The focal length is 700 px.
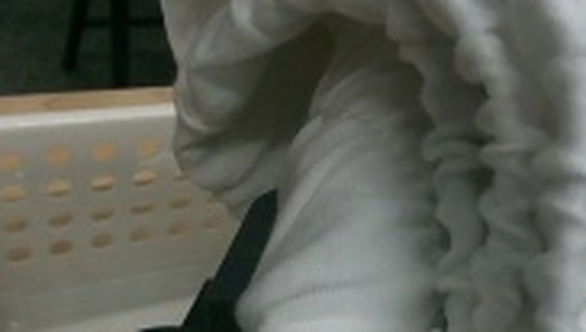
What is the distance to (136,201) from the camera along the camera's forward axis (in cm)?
27.4

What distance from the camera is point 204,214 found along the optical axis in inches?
11.48

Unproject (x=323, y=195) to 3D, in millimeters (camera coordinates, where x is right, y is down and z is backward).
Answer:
(4, 3, -81)

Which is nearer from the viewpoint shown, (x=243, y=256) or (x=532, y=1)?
(x=532, y=1)

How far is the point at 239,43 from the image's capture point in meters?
0.092

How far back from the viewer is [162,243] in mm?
293

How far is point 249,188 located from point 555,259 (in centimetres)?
7.1

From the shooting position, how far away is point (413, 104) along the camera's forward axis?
82 millimetres

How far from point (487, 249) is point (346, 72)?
33mm

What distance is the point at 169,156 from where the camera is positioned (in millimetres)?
267

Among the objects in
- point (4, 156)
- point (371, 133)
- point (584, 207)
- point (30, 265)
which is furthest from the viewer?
point (30, 265)

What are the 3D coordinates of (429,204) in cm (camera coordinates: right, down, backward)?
(1.5, 0.4, -7.6)

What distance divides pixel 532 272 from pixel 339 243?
23 millimetres

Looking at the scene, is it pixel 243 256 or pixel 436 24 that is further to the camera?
pixel 243 256

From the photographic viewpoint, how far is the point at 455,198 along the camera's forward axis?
72 mm

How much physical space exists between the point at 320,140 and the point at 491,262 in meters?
0.029

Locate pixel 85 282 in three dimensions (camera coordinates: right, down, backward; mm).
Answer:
(-82, 47, -288)

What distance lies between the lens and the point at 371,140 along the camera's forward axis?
82mm

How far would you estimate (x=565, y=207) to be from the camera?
60 millimetres

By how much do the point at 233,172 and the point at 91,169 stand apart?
0.488 ft

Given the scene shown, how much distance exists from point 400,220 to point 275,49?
0.034m

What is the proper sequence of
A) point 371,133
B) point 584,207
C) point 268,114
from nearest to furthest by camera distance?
1. point 584,207
2. point 371,133
3. point 268,114

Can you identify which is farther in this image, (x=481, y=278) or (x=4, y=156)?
(x=4, y=156)
